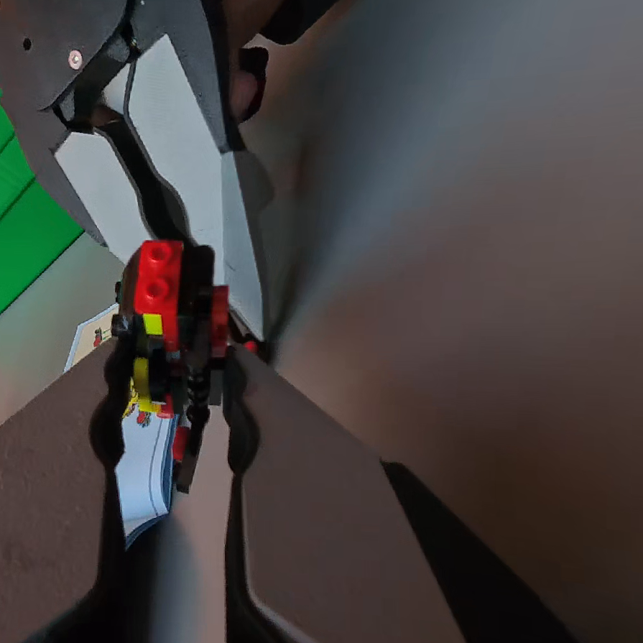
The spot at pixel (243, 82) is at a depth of 10.0in.
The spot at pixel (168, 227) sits 8.6in from the camera.
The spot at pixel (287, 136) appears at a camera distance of 11.4in.
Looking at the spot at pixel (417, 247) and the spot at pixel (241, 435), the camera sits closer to the spot at pixel (241, 435).
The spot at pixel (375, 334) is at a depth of 7.6in.
